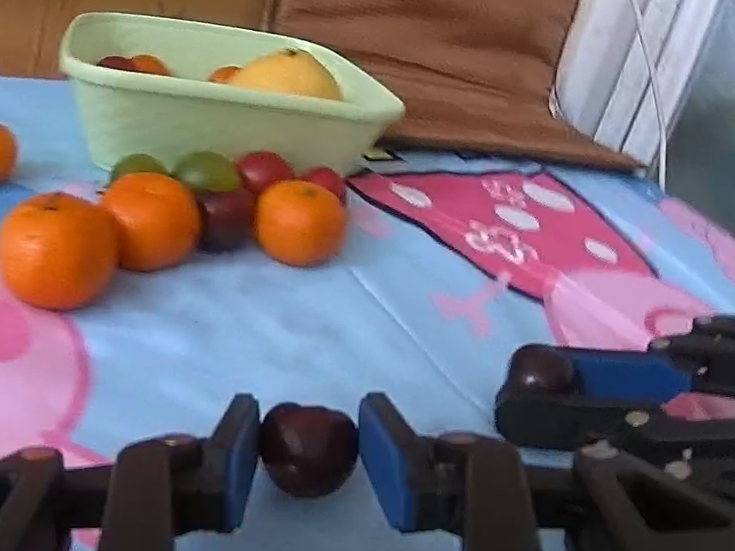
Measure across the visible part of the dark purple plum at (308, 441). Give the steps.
Physical size ≈ 2.3 cm
Endpoints: (301, 498), (313, 405)
Size in pixels = √((313 - 301)² + (498 - 405)²) = 94 px
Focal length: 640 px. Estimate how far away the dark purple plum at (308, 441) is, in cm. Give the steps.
Distance = focal length × physical size / size in pixels = 640 × 2.3 / 94 = 15.7 cm
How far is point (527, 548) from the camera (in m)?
0.069
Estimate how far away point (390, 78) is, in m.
0.580
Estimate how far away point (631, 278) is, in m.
0.355
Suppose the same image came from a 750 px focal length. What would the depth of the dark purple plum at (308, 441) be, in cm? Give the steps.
Distance = focal length × physical size / size in pixels = 750 × 2.3 / 94 = 18.4 cm
